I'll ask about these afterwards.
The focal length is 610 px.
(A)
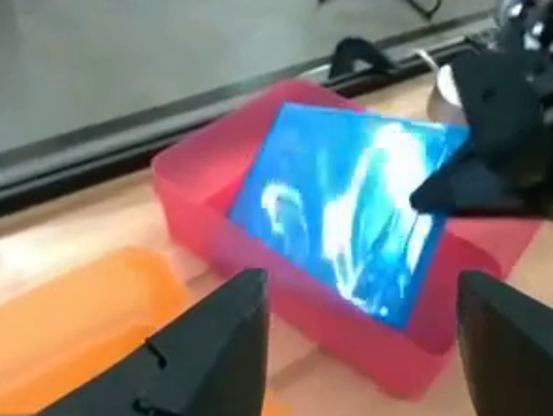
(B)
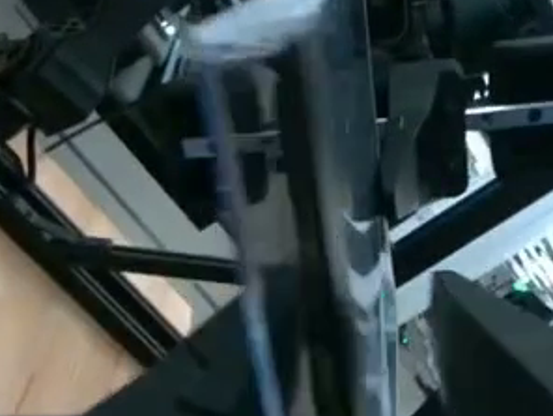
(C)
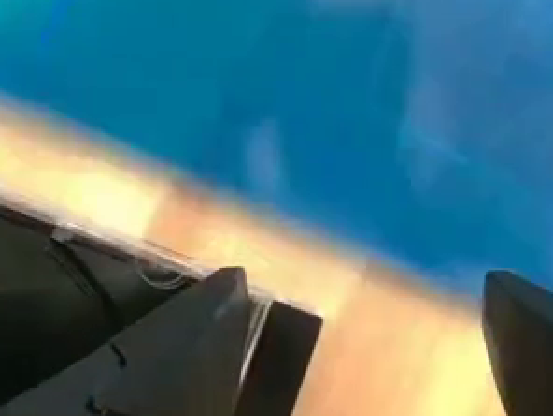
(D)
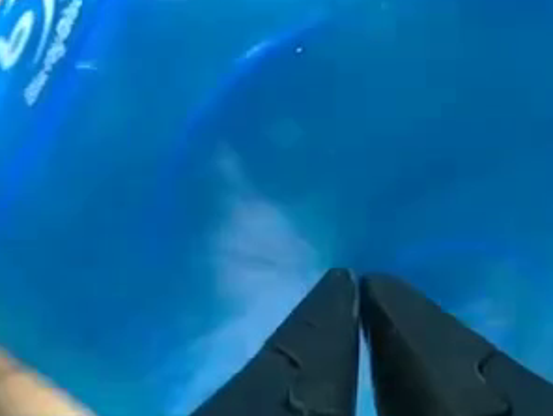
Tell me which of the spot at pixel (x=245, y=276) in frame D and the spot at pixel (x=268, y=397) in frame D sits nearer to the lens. The spot at pixel (x=268, y=397) in frame D
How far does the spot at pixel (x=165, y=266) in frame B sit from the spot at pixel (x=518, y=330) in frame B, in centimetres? 59.0 centimetres
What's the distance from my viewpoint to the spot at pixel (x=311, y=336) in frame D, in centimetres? 7.7 centimetres
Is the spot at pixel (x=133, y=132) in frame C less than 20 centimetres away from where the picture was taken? Yes
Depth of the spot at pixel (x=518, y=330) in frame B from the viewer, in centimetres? 7.9 centimetres
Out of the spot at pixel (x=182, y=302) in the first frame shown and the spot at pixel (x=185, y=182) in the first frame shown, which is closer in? The spot at pixel (x=182, y=302) in the first frame shown
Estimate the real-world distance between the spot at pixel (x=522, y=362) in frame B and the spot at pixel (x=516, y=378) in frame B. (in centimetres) 0.2 centimetres
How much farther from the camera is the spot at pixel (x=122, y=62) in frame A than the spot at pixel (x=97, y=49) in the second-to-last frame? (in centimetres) 219.1 centimetres
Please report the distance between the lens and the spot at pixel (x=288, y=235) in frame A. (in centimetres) 42.4 centimetres
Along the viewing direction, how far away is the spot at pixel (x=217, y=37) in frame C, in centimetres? 12.8 centimetres
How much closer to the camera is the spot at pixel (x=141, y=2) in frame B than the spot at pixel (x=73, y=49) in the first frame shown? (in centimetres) 182.7 centimetres
